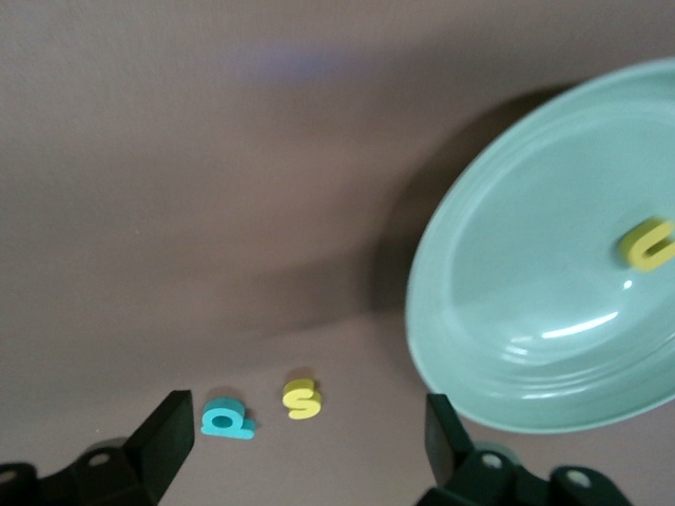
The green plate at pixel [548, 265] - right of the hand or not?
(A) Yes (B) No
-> A
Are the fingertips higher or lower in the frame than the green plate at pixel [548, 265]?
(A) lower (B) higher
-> A
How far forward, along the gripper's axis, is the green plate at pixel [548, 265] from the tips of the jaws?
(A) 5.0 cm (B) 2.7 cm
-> A
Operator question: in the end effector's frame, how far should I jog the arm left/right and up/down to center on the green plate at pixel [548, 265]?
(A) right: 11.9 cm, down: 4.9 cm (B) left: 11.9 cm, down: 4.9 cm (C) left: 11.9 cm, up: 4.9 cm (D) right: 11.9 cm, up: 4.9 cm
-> D
